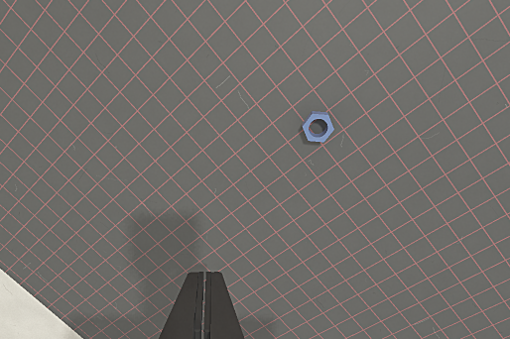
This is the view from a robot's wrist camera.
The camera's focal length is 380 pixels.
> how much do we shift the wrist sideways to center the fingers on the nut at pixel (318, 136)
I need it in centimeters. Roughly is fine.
5 centimetres to the right
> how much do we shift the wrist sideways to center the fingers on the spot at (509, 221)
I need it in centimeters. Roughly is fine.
15 centimetres to the right
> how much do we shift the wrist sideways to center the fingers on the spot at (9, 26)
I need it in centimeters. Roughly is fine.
9 centimetres to the left
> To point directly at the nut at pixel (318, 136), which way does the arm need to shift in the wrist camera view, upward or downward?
Up
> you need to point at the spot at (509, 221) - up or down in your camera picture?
Up
